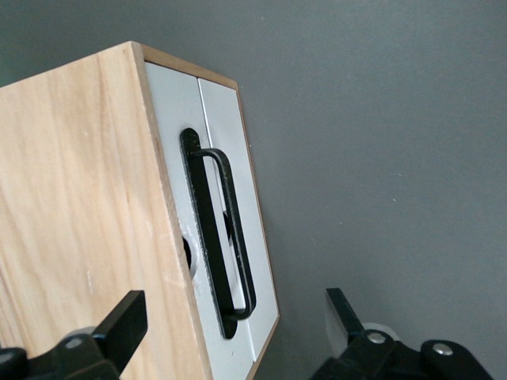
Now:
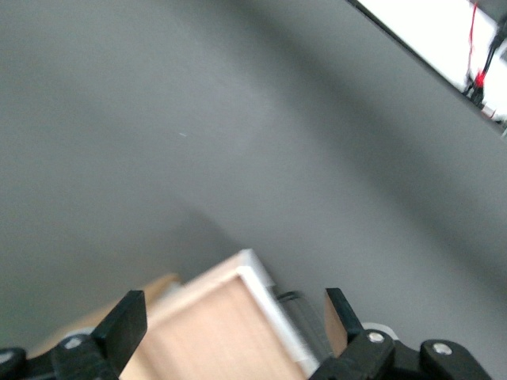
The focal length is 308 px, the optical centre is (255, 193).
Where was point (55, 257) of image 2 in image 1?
[106, 27]
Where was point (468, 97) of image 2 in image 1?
out of view
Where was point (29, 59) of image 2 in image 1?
out of view
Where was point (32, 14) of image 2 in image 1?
out of view
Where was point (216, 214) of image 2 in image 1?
[322, 11]
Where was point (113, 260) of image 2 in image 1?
[169, 47]
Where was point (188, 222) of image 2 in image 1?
[278, 14]
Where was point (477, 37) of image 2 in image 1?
out of view
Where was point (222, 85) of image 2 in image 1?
out of view
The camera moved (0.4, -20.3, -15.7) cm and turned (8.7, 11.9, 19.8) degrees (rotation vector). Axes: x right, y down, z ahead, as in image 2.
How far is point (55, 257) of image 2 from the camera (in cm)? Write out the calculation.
Same point in image 1: (106, 27)
Lens distortion: small
Without the rotation = (106, 27) rotated by (-8.7, -11.9, -19.8) degrees = (-17, 138)
Shift in y = 138 - 257 = -119 px
Pixels from centre = 138 - 193 = -55 px
Depth = (focal length * move down - pixels from centre * move ahead) / shift = (308 * (-20.3) - (-55) * (-15.7)) / (-119) = (-6252.4 - 863.5) / (-119) = -7115.9 / (-119) = 59.8 cm
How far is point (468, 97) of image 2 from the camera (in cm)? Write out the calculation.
Same point in image 1: out of view, so can't triangulate
Depth by eye ≈ 51.0 cm
